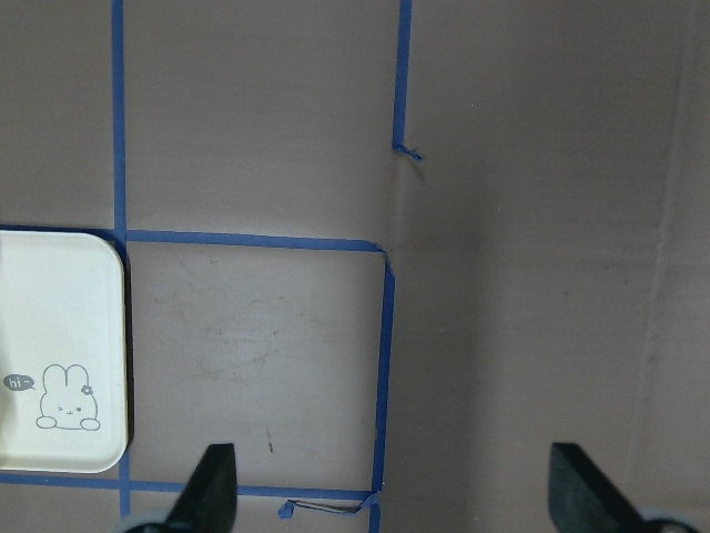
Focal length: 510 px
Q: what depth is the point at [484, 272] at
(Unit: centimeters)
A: roughly 46.2 centimeters
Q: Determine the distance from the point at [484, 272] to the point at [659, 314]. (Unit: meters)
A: roughly 0.166 meters
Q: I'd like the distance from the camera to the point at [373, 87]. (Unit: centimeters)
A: roughly 43.8 centimeters
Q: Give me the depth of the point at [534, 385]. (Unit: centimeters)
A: roughly 47.7 centimeters
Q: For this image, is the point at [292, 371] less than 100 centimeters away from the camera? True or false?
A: true
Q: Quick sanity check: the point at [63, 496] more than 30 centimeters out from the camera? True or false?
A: true
